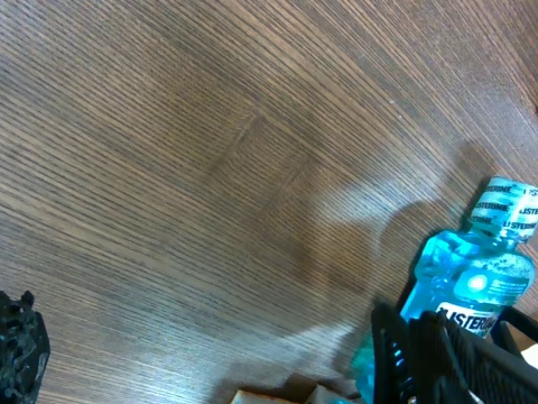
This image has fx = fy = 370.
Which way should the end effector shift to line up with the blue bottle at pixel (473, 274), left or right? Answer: I'd say right.
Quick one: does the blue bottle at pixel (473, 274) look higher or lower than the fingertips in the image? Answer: In the image, the blue bottle at pixel (473, 274) appears higher than the fingertips.
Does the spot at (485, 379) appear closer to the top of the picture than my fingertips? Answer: No.
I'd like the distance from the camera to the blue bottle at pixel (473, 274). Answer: Roughly 8.2 inches from the viewpoint.
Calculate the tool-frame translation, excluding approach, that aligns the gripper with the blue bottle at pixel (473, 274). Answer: Move 5.5 inches right and 2.2 inches down.
